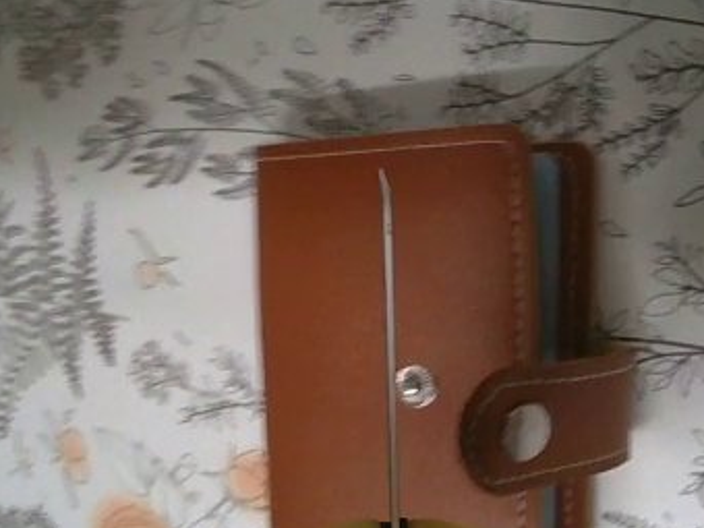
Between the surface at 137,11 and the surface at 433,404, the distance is 6 inches.
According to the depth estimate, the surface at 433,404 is 6 inches from the camera.
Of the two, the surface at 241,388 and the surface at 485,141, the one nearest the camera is the surface at 485,141.
